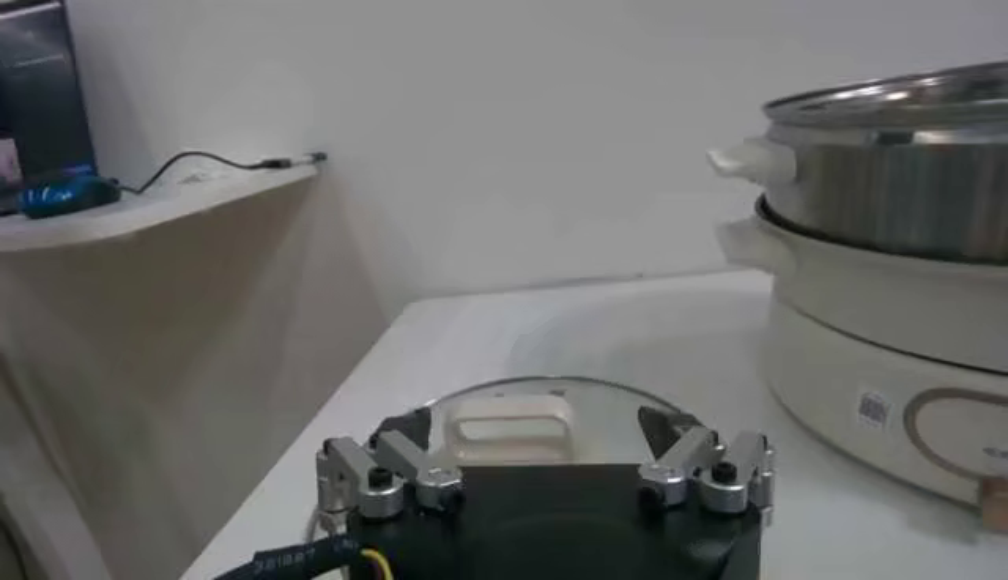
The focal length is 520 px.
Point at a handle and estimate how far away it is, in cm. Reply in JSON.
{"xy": [506, 446], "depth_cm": 33.3}
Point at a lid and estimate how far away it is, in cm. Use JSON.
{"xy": [523, 420], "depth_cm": 33.3}
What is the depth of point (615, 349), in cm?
52.8
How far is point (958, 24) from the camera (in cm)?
54.3
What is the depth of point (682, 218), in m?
0.662
